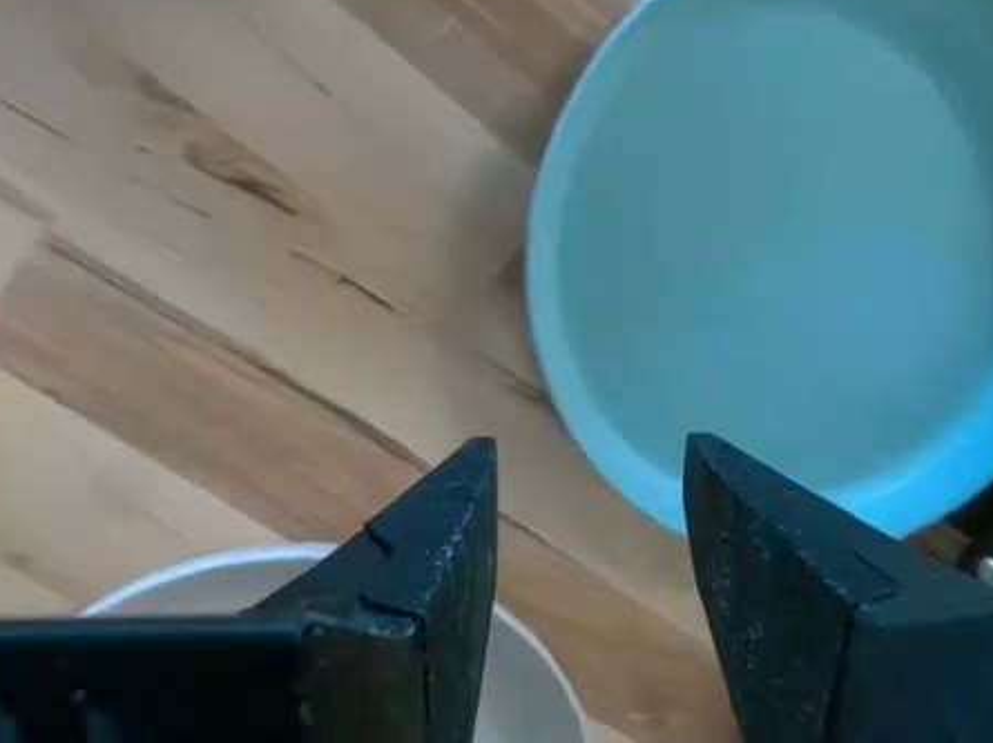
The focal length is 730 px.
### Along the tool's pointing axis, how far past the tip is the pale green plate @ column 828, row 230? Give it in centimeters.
13 centimeters

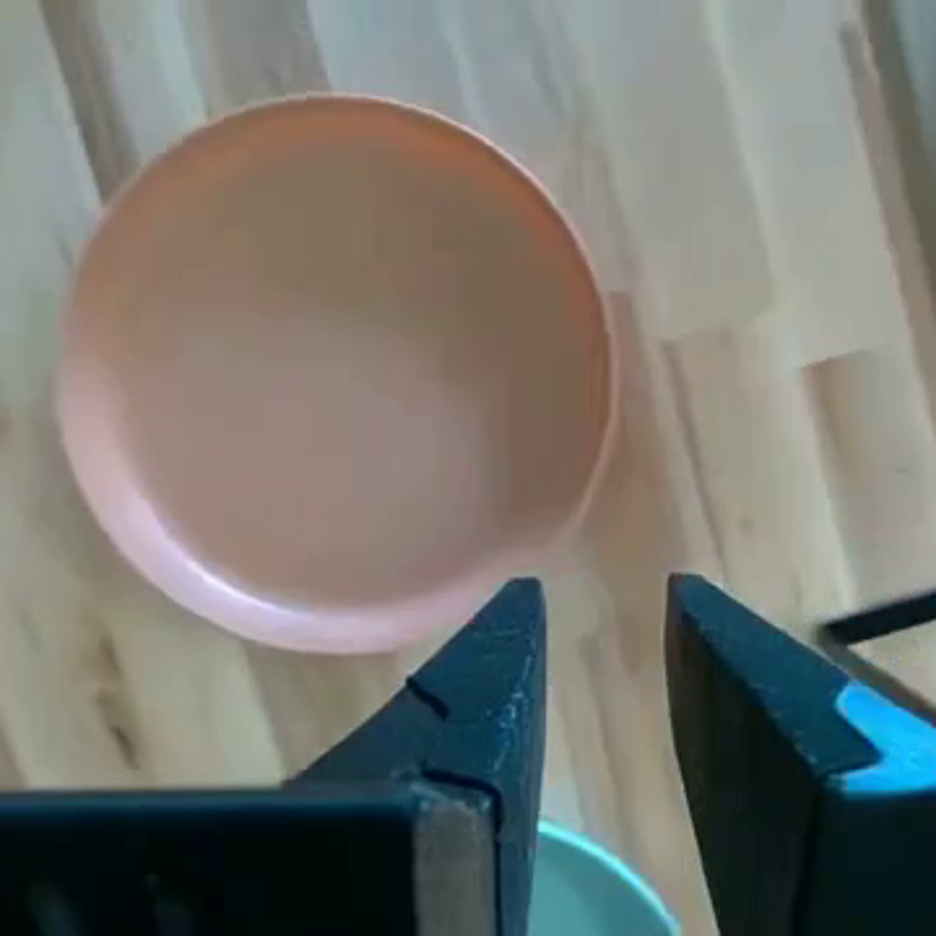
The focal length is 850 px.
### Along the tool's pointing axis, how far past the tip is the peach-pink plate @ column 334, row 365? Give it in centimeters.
20 centimeters

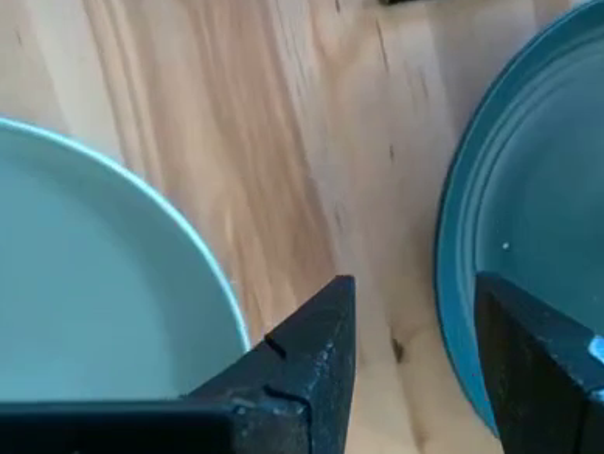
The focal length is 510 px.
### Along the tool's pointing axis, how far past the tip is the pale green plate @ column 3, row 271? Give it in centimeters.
6 centimeters

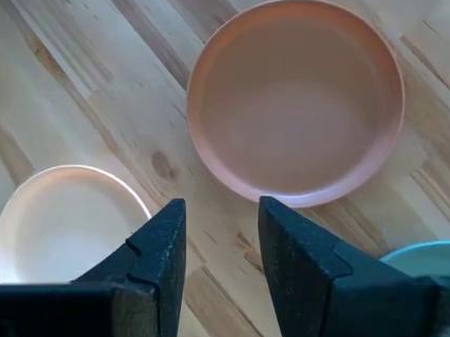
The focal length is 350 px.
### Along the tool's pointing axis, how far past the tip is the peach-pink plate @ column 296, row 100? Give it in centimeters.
22 centimeters

